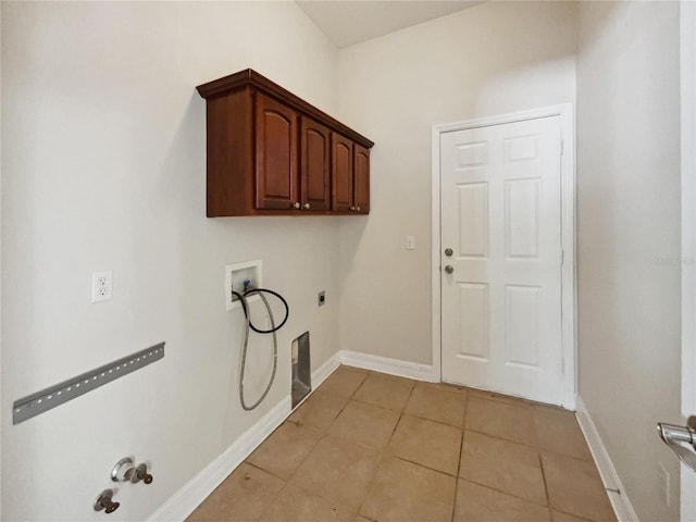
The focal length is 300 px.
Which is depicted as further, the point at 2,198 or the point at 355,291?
the point at 355,291

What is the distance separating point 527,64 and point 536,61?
2.1 inches

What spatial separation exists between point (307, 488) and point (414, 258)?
1.75m

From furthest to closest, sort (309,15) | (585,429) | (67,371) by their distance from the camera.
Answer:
(309,15), (585,429), (67,371)

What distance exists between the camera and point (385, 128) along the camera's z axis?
2.61 m

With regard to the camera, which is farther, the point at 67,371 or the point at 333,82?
the point at 333,82

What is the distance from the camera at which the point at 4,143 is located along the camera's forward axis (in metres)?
0.85

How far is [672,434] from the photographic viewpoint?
560 mm

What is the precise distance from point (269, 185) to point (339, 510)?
1576 mm

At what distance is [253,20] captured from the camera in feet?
5.91

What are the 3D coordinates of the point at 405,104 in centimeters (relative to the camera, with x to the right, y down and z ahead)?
(48, -131, 253)

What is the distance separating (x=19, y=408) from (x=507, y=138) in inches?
112

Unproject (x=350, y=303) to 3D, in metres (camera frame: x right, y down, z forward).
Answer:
(0.03, 0.41, 2.85)

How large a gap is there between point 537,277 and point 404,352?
47.8 inches

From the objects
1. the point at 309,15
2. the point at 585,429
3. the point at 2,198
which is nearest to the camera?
the point at 2,198

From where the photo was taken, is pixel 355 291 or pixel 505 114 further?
pixel 355 291

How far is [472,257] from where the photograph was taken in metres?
2.37

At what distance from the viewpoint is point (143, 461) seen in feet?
4.09

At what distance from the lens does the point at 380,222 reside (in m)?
2.67

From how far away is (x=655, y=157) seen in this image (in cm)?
111

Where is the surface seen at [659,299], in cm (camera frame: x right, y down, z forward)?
(111, 14, 107)

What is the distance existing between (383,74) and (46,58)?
2.30 meters

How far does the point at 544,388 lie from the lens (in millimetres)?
2211
